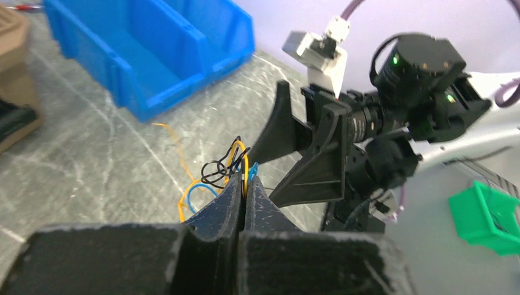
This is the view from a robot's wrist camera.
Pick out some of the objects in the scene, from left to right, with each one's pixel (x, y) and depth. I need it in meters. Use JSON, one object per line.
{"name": "blue plastic bin", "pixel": [151, 56], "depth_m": 0.542}
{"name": "green plastic bin", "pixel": [483, 215], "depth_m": 0.550}

